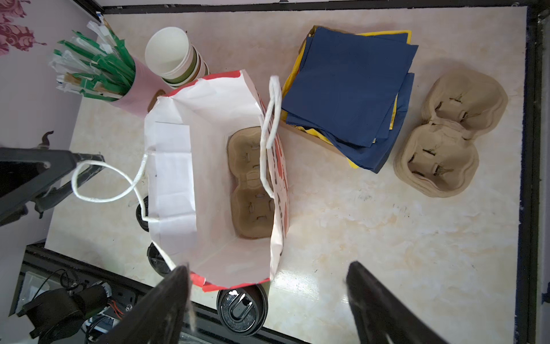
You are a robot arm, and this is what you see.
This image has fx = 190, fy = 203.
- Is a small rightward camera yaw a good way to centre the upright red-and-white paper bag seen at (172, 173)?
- No.
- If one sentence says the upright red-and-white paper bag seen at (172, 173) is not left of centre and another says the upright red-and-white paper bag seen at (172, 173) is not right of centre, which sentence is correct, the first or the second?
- The second.
